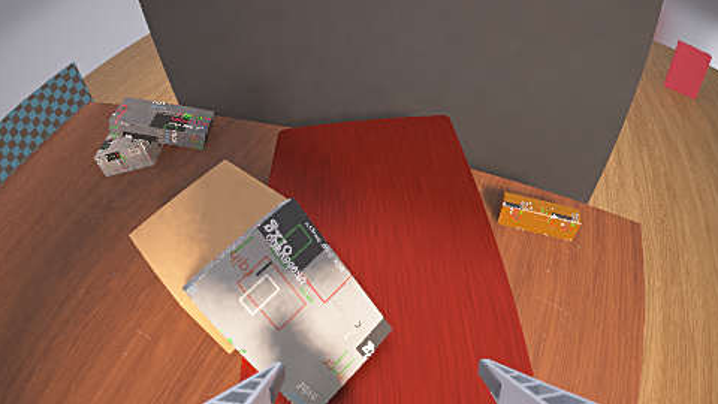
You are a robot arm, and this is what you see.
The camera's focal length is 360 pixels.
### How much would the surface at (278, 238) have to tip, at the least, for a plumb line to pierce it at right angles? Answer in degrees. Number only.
50

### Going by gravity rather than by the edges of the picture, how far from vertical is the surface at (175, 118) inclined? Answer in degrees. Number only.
64

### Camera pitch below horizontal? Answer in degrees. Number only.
46

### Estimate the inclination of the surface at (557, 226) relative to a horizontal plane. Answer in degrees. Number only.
89

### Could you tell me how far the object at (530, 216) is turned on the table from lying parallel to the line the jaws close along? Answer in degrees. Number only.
20

